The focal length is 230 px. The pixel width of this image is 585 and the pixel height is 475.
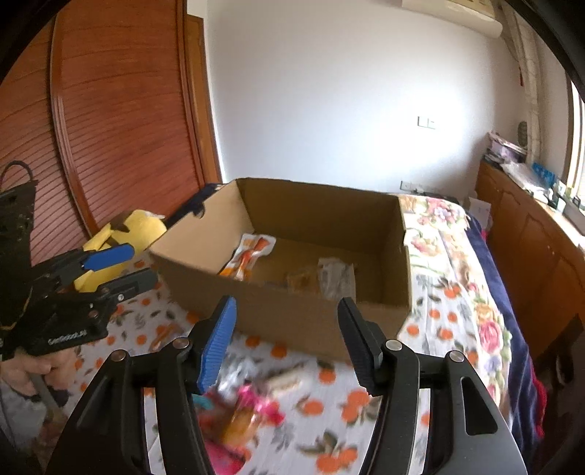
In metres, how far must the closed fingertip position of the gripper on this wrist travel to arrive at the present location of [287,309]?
0.08

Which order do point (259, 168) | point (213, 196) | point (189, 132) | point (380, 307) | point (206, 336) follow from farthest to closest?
point (259, 168) > point (189, 132) > point (213, 196) > point (380, 307) > point (206, 336)

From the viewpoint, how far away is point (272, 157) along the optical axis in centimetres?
201.7

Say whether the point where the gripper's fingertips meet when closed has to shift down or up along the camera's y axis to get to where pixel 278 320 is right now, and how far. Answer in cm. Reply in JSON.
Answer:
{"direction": "down", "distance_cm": 4.5}

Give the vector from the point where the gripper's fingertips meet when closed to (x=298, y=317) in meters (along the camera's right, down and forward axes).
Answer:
(0.010, 0.037, 0.080)

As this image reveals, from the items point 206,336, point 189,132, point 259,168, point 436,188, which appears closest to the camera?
point 206,336

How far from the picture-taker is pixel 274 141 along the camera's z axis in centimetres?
192.0

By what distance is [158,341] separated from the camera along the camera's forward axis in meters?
0.27

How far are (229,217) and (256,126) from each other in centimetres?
179.4

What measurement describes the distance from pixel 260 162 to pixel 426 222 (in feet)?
5.29

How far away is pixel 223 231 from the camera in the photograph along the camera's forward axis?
392mm

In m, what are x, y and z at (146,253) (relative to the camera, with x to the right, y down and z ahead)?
(-0.321, 0.026, 0.446)

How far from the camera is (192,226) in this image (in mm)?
325

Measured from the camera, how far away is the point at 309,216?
1.340 ft

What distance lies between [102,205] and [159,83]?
0.60 meters

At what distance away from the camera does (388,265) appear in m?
0.30

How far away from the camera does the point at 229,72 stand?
1601 millimetres

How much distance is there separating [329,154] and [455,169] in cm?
116.6

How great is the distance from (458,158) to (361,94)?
39.41 inches

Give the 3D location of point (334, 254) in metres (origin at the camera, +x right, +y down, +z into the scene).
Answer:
(0.089, 0.024, 0.411)

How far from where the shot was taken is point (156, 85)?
2.303ft

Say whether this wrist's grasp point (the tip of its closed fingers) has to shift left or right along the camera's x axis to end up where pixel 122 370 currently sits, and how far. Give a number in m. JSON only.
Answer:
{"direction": "left", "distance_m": 0.059}

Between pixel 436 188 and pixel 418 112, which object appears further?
pixel 436 188

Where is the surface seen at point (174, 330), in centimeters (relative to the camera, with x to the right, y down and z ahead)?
(-16.7, 13.3, 28.9)

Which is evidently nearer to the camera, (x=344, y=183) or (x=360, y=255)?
(x=360, y=255)

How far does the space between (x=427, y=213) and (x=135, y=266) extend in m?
1.22

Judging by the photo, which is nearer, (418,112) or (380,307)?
(380,307)
